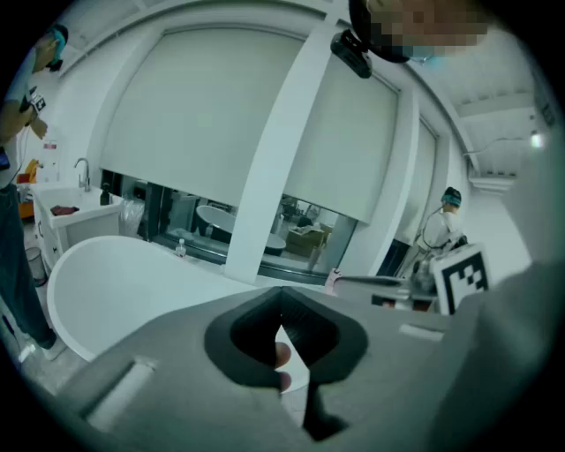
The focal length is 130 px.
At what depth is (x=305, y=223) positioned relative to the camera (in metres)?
3.144

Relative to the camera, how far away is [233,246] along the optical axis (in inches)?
29.69

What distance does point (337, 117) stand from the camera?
2.567 ft

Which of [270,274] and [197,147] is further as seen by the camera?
[270,274]

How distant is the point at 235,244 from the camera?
0.753 m

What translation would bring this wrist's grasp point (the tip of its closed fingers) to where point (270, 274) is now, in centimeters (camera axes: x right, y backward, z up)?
(-11.8, -105.2, -40.0)

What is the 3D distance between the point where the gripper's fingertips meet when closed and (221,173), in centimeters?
87.2

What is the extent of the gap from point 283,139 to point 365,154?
0.686m

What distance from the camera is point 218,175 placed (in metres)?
0.782

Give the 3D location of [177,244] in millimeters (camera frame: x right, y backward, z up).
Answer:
(-939, -996, -184)

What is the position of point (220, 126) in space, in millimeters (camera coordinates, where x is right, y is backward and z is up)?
(-404, -703, 634)

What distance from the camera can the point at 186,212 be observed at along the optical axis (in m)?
1.549

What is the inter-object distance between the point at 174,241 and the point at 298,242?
7.348 feet

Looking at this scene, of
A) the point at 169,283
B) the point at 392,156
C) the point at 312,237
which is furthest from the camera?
the point at 312,237

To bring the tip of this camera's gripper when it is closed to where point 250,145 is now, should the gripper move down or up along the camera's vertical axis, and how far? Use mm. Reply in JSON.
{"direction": "up", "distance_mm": 556}

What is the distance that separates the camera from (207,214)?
1.554 m

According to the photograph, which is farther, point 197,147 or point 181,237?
point 181,237

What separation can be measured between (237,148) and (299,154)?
40.4cm

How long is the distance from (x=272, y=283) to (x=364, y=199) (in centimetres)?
102.2

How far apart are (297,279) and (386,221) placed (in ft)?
3.027

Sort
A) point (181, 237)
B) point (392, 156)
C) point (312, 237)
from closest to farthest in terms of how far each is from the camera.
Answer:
point (392, 156), point (181, 237), point (312, 237)

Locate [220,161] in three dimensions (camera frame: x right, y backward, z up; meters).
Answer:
(-0.400, -0.763, 0.400)

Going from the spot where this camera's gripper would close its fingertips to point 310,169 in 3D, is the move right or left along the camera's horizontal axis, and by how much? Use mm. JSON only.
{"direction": "right", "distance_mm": 180}

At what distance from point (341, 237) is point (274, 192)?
37.42 inches

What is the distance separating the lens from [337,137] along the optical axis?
0.822m

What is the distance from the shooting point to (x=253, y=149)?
0.771 m

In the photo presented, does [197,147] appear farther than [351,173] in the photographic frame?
No
